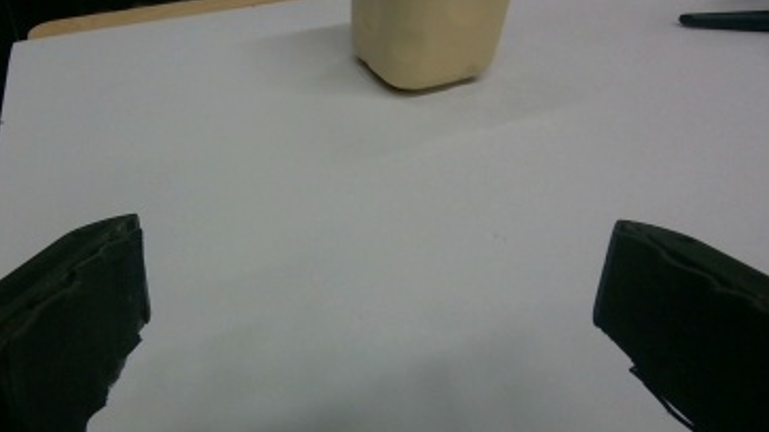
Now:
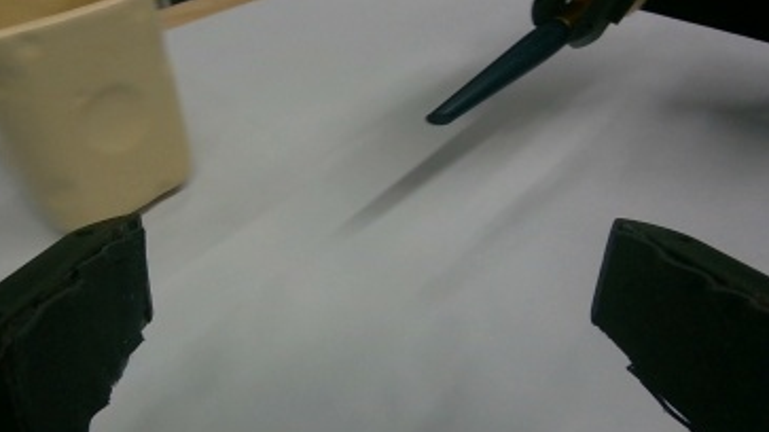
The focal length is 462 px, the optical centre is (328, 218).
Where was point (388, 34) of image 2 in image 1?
[681, 2]
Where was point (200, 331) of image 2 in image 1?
[497, 169]
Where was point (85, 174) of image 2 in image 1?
[433, 35]
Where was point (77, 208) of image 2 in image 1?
[414, 63]
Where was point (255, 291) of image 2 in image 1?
[543, 156]
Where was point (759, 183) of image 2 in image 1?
out of view
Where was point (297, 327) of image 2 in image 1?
[582, 187]
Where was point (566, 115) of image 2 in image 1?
out of view
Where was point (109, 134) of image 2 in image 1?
[461, 6]
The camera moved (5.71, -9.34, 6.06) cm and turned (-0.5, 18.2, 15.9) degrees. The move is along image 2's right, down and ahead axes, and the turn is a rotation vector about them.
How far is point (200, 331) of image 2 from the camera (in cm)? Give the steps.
Match in image 1: (497, 169)
Lens distortion: small
Without the rotation = (497, 169) rotated by (0.5, -18.2, -15.9) degrees = (326, 145)
Shift in y = 145 − 331 = -186 px
Pixels from centre = 145 − 218 = -73 px
Depth = (focal length × move down − pixels from centre × move ahead) / shift = (462 × (-9.34) − (-73) × 6.06) / (-186) = (-4315.08 − (-442.38)) / (-186) = -3872.7 / (-186) = 20.8 cm
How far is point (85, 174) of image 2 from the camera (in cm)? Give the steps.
Match in image 1: (433, 35)
Lens distortion: small
Without the rotation = (433, 35) rotated by (0.5, -18.2, -15.9) degrees = (232, 30)
Shift in x = 232 − 85 = 147 px
Pixels from centre = 232 − 328 = -96 px
Depth = (focal length × move right − pixels from centre × move ahead) / shift = (462 × 5.71 − (-96) × 6.06) / 147 = (2638.02 − (-581.76)) / 147 = 3219.78 / 147 = 21.9 cm
